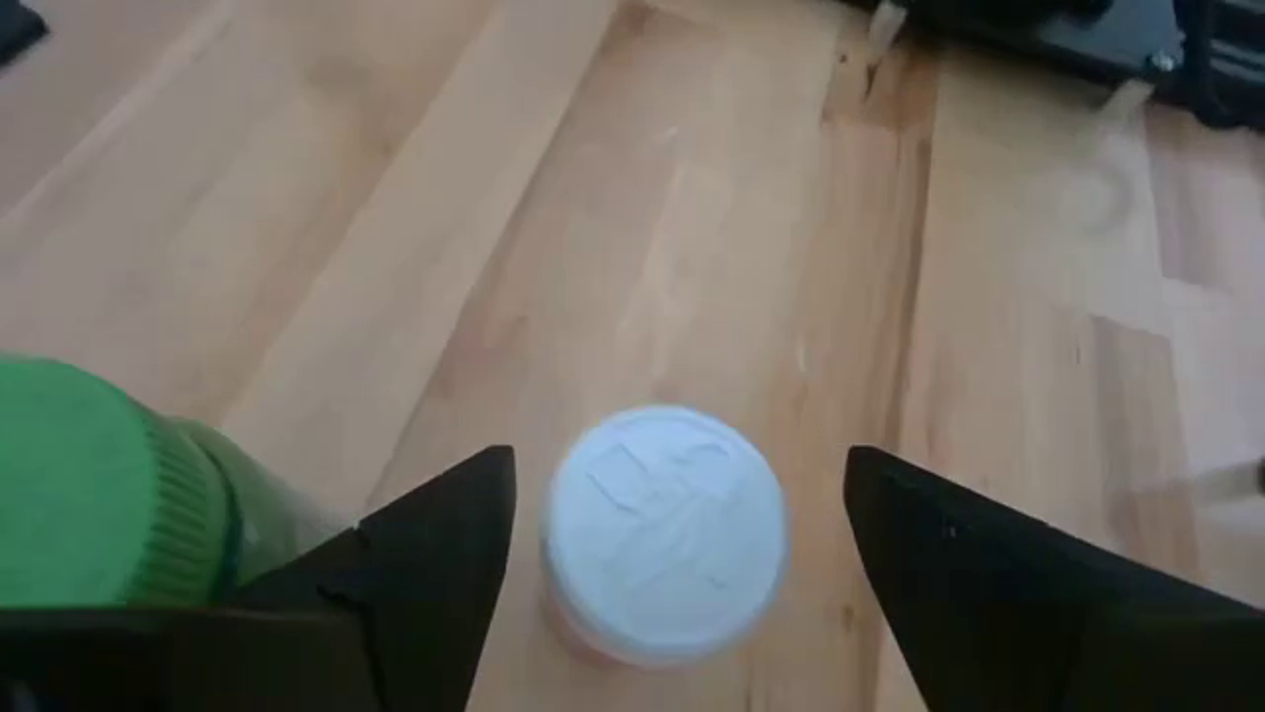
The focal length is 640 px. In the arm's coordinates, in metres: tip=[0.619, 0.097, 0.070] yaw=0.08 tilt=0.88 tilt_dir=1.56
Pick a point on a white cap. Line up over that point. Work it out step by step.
White cap: at (665, 521)
Going straight down, the gripper lands at: (690, 469)
Gap right in the image ≈ -0.006 m
Gap up in the image ≈ -0.011 m
Image right, in the arm's axes = (cos(yaw), sin(yaw)) = (cos(0.08), sin(0.08)) = (0.997, 0.080)
Image up, in the arm's axes = (-sin(yaw), cos(yaw)) = (-0.080, 0.997)
Move = gap right × image right + gap up × image up = -0.006 × (0.997, 0.080) + (-0.011) × (-0.080, 0.997) = (-0.005, -0.011) m
Target = tip + move = (0.619, 0.097) + (-0.005, -0.011) = (0.614, 0.086) m
Length of the move = √((-0.005)² + (-0.011)²) = 0.012 m
Already lined up (within 0.02 m)? 0.012 < 0.02, so yes
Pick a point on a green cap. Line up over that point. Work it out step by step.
Green cap: at (111, 487)
Going straight down, the gripper lands at: (690, 469)
Gap right in the image ≈ -0.073 m
Gap up in the image ≈ -0.014 m
Image right, in the arm's axes = (cos(yaw), sin(yaw)) = (cos(0.08), sin(0.08)) = (0.997, 0.080)
Image up, in the arm's axes = (-sin(yaw), cos(yaw)) = (-0.080, 0.997)
Move = gap right × image right + gap up × image up = -0.073 × (0.997, 0.080) + (-0.014) × (-0.080, 0.997) = (-0.072, -0.020) m
Target = tip + move = (0.619, 0.097) + (-0.072, -0.020) = (0.547, 0.077) m
Length of the move = √((-0.072)² + (-0.020)²) = 0.075 m
Already lined up (within 0.02 m)? 0.075 ≥ 0.02, so no
